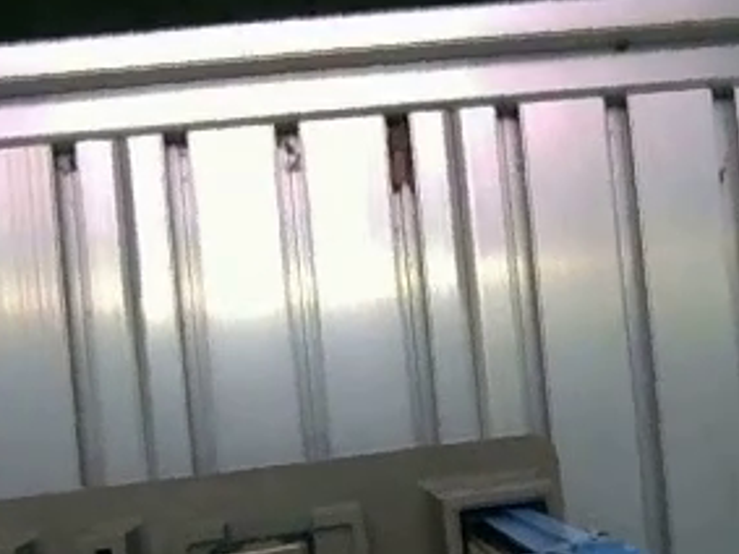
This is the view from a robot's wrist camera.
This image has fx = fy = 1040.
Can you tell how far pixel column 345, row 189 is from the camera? ~14.9 in
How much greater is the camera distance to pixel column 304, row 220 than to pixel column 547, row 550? ~5.7 in
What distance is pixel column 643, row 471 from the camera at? ~14.8 in
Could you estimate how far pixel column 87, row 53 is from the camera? ~14.9 in
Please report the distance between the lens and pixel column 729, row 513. ~14.6 in
